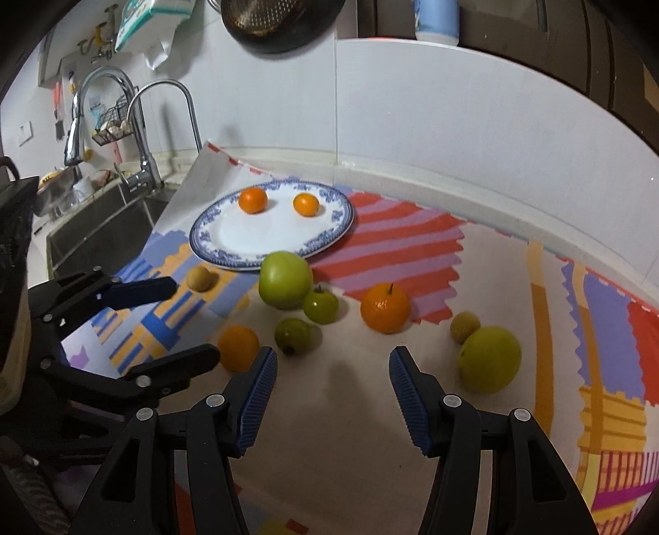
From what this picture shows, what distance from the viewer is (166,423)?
0.062 meters

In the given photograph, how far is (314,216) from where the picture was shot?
0.328m

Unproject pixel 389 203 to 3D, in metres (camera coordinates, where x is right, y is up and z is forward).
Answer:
(0.080, 0.113, 0.343)

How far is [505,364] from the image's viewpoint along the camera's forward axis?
135 mm

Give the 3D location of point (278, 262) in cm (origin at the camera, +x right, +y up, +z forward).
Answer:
(-4.4, 1.7, 20.1)

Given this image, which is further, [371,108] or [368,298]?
[371,108]

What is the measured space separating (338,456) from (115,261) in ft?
1.523

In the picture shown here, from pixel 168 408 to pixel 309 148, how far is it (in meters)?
0.399

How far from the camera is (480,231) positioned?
295mm

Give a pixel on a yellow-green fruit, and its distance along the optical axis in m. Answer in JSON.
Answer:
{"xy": [490, 358], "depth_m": 0.139}

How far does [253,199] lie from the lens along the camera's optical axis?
32.3cm

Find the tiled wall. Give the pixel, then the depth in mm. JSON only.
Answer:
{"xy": [411, 123], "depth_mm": 275}

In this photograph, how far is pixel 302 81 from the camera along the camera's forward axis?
290mm

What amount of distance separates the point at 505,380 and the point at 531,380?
63mm

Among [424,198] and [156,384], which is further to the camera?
[424,198]

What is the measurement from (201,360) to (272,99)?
0.408 metres

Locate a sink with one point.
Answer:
(103, 230)

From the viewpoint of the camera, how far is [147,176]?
0.473 m

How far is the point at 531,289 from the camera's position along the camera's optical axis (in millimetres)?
232

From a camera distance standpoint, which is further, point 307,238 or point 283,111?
point 283,111
